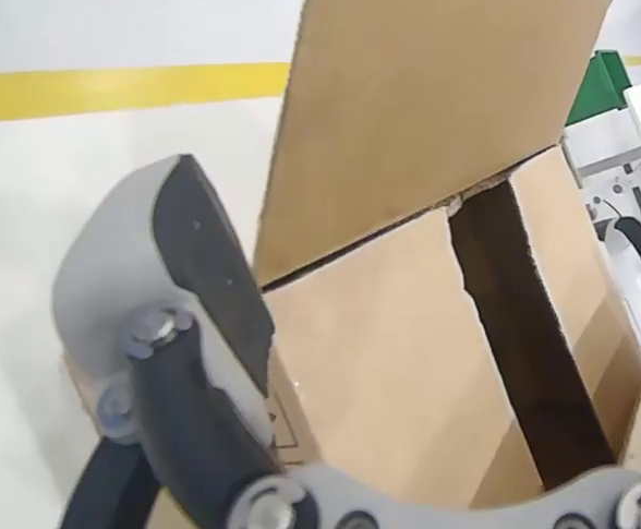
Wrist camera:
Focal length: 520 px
Point column 414, row 22: less than 14 inches from camera?
[A] No [B] Yes
B
Point column 468, row 377: less than 20 inches from camera?
[A] No [B] Yes
B
Point column 596, row 19: less than 20 inches from camera?
[A] Yes [B] No
A
Point column 15, row 156: less than 20 inches from camera?
[A] No [B] Yes
B
Point column 559, row 23: less than 20 inches from camera?
[A] No [B] Yes
B
Point column 77, row 96: less than 25 inches from camera?
[A] Yes [B] No
B
What distance separates point column 262, row 316 from the camera?
[A] 4.6 inches [B] 2.5 inches [C] 1.4 inches
A
